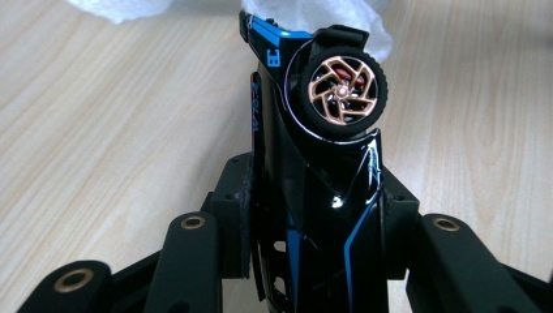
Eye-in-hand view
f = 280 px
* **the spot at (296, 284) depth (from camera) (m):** 0.073
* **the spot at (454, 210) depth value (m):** 0.160
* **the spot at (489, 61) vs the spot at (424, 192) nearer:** spot at (424, 192)
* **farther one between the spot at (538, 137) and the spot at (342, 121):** spot at (538, 137)
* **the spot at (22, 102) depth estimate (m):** 0.182
